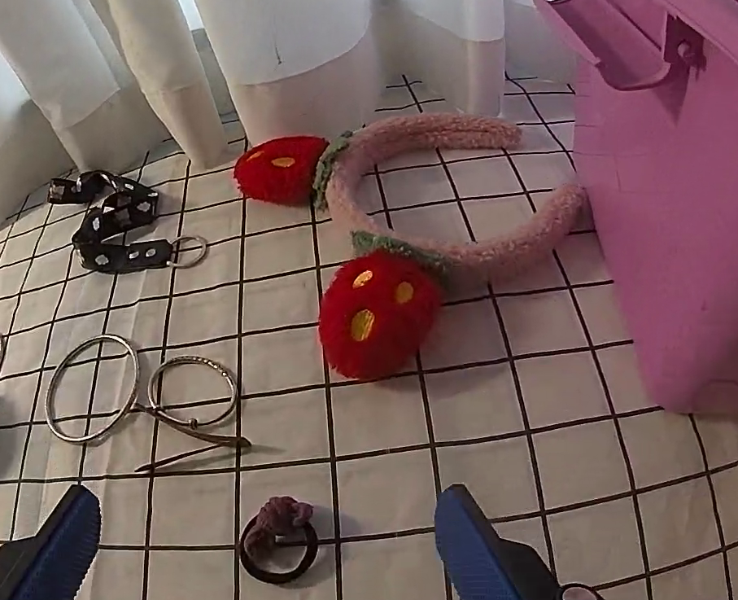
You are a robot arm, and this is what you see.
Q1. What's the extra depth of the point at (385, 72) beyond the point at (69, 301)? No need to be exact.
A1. 9 cm

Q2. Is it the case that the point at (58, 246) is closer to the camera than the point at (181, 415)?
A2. no

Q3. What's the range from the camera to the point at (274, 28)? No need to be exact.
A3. 28 cm

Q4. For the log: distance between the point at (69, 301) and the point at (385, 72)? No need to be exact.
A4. 30 cm

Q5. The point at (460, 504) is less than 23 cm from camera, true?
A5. yes

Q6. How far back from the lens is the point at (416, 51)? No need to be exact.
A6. 37 cm

